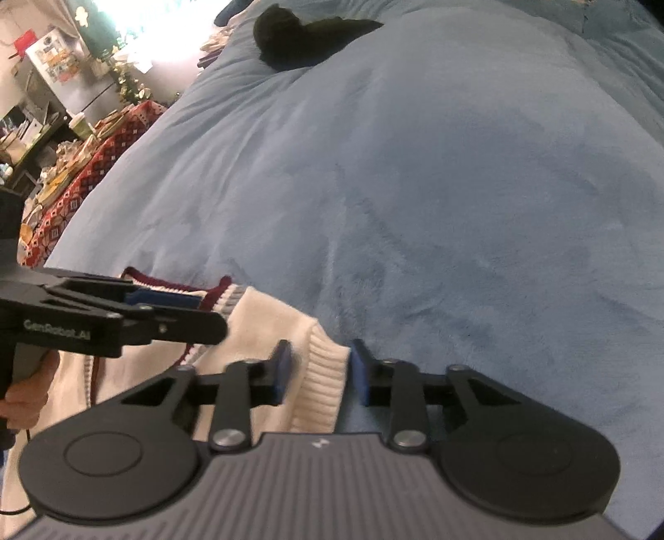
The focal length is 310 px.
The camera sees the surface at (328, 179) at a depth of 18.4 cm.
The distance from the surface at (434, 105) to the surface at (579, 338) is 16.2 cm.
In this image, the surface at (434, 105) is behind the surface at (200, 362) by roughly 3.2 cm.
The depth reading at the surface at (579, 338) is 7.3 cm.
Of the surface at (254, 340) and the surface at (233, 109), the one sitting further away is the surface at (233, 109).
